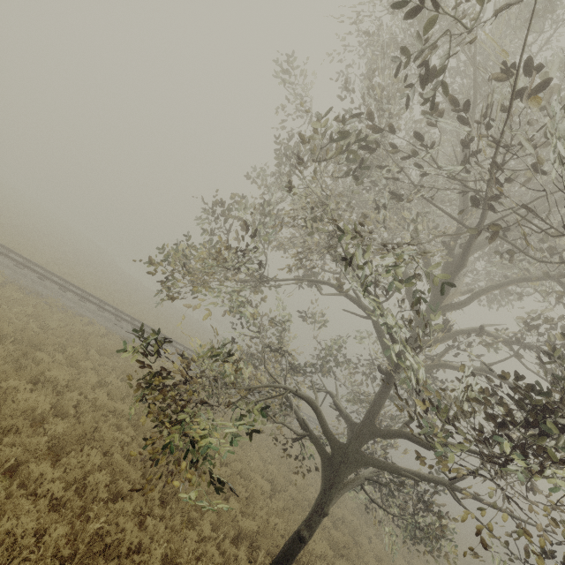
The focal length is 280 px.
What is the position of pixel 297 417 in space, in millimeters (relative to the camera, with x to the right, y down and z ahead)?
(458, 4229, 8875)

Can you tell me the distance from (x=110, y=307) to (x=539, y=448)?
20.6 m

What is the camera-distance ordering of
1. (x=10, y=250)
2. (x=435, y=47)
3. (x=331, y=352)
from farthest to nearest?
(x=10, y=250) → (x=331, y=352) → (x=435, y=47)

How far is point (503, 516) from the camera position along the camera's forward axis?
3.65 meters

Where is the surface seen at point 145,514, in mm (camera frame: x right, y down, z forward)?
(-3282, 5540, 6754)

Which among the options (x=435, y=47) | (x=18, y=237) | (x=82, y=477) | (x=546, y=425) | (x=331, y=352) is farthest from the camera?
(x=18, y=237)

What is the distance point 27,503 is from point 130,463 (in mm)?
2946

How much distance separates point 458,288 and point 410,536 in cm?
842

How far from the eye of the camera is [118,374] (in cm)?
1177

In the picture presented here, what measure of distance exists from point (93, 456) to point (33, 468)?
1.24m

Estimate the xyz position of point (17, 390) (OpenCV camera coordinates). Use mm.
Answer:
(-7153, 2916, 7617)

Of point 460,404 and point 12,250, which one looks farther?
point 12,250

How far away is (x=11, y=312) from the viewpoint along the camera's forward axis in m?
10.6

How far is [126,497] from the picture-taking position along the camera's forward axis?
665cm

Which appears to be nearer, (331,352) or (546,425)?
(546,425)

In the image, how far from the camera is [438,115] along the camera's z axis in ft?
13.8

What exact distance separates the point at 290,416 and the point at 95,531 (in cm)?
516

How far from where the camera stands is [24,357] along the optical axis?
8805mm

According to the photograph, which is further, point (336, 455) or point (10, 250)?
point (10, 250)

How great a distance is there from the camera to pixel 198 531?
23.0 ft
